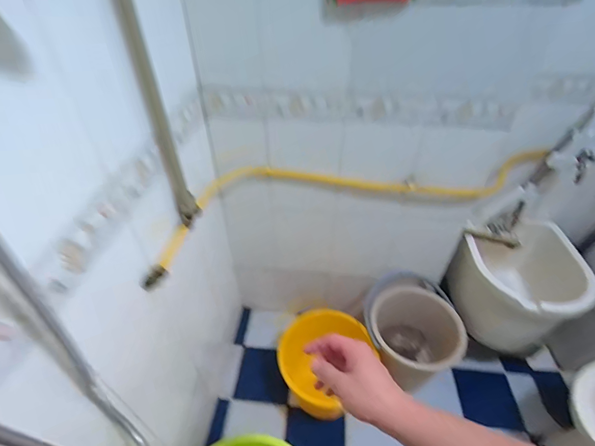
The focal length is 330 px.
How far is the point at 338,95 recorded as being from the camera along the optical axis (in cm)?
78.4

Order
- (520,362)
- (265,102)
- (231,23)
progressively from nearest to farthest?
(231,23) → (265,102) → (520,362)

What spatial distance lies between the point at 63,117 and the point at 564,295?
145.1 centimetres

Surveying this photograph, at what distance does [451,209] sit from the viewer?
1.026m

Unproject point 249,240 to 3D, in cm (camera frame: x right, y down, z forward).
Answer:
(-17.3, 6.4, 119.1)

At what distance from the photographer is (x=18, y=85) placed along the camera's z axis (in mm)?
339

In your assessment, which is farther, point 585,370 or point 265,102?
point 585,370

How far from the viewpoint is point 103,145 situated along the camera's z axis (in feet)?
1.550

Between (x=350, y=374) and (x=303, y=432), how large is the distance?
2.928 ft

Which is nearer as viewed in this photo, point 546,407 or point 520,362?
point 546,407

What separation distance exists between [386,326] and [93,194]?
47.39 inches

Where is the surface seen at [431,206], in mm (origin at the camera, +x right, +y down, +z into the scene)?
(425, -51, 1039)

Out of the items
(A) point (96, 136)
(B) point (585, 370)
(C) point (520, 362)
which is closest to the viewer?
(A) point (96, 136)

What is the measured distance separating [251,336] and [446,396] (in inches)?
31.47

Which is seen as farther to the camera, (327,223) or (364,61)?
(327,223)

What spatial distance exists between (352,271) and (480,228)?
1.584 ft

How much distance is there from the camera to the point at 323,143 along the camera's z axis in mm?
865

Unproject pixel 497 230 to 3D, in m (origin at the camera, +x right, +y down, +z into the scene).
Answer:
(0.725, 0.029, 1.191)

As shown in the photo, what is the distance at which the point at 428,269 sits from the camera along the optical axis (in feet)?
3.879

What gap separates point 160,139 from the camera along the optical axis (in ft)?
2.007

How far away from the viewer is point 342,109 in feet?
2.642

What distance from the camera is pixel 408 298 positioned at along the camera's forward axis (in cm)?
125.9

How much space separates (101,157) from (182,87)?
0.354 meters
